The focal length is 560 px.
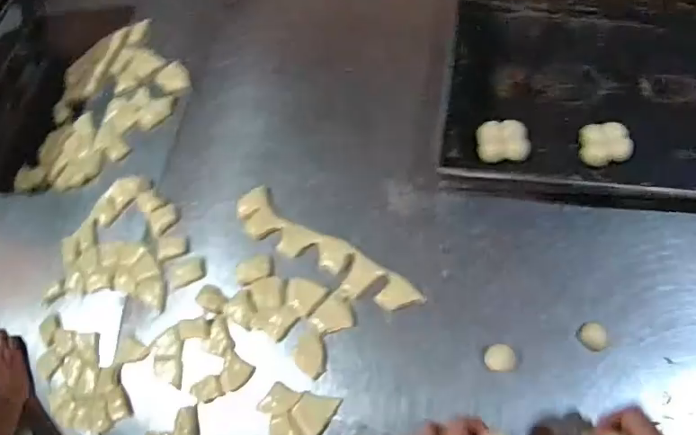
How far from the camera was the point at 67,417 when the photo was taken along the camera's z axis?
2.249 ft

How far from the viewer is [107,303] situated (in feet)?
2.462

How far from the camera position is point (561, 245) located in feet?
2.094

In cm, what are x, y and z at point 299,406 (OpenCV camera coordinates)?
(-6.2, 21.9, 62.0)

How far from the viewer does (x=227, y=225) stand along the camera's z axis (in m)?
0.741

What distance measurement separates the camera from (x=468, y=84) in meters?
0.730

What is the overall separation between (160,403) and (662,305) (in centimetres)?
63.8

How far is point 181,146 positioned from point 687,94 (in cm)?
74.8

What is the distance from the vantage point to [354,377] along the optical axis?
633mm

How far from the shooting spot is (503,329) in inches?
24.01

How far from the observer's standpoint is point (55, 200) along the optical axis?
2.785 ft

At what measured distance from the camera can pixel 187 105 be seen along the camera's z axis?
0.858 metres

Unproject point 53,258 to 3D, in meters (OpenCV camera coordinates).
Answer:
(-0.480, 0.067, 0.803)

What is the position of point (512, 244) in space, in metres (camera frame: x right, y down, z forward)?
(0.199, 0.033, 0.653)
